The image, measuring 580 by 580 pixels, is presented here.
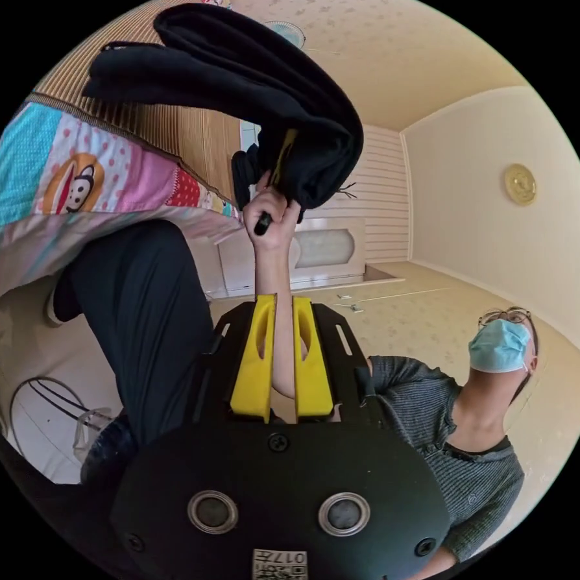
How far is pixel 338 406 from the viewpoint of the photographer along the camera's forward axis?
0.059 metres

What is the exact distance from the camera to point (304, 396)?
0.063 m

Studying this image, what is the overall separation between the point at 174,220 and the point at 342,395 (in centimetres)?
42.4

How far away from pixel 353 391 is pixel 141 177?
299 mm

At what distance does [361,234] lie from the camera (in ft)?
7.081

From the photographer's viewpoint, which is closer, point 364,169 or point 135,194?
point 135,194

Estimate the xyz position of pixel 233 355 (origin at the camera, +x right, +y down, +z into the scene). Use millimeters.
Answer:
(-25, 29, 78)

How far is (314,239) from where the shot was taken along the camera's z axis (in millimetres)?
2125

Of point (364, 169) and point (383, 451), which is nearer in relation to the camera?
point (383, 451)

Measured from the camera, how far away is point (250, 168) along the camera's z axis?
2.312ft

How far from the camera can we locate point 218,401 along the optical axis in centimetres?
5.8

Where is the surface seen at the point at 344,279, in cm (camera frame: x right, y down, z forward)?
(69.0, -13.3, 229.0)

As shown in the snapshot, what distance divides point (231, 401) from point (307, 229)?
2173mm

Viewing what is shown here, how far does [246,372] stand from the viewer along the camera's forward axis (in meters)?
0.071

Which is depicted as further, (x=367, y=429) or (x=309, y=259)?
(x=309, y=259)

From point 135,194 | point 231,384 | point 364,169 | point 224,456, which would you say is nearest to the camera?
point 224,456

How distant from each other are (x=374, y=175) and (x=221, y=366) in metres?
2.639

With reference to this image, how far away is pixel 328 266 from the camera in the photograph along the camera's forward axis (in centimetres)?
224.2

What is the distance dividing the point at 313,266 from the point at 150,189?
2.105m

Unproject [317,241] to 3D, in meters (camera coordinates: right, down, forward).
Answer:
(0.328, -0.576, 2.140)

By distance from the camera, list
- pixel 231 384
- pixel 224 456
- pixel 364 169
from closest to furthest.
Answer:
pixel 224 456, pixel 231 384, pixel 364 169

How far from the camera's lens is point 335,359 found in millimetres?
78

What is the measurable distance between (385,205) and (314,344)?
8.658 ft
